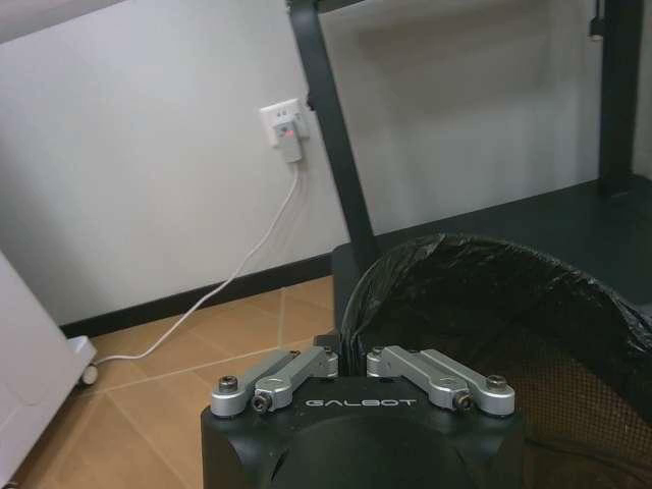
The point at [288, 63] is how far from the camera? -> 0.804 m
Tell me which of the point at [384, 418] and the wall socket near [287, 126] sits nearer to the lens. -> The point at [384, 418]
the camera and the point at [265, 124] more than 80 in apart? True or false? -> False
